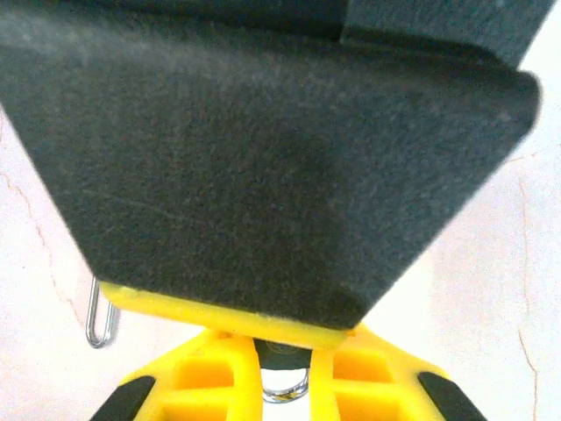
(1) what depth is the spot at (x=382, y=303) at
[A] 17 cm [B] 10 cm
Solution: A
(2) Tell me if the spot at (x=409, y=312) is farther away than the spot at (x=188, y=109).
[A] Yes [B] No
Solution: A
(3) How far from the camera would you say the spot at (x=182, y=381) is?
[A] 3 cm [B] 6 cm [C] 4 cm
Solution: B
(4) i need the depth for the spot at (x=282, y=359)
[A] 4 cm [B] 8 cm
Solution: B
